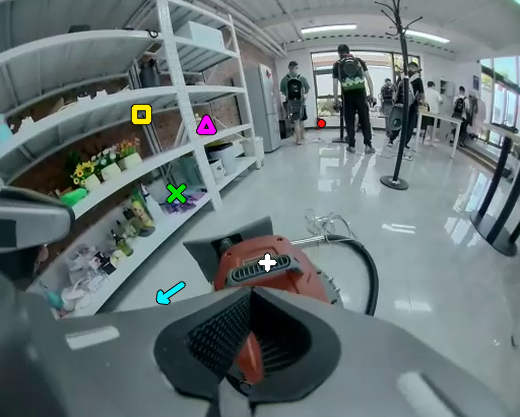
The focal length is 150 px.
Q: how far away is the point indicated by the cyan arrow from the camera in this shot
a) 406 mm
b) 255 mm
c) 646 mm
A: c
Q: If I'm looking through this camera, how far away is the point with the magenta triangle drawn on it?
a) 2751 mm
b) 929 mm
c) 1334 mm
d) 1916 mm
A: d
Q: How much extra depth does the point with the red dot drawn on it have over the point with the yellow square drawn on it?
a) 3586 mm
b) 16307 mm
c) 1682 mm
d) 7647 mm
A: a
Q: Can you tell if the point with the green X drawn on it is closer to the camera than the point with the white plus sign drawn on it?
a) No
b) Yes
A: a
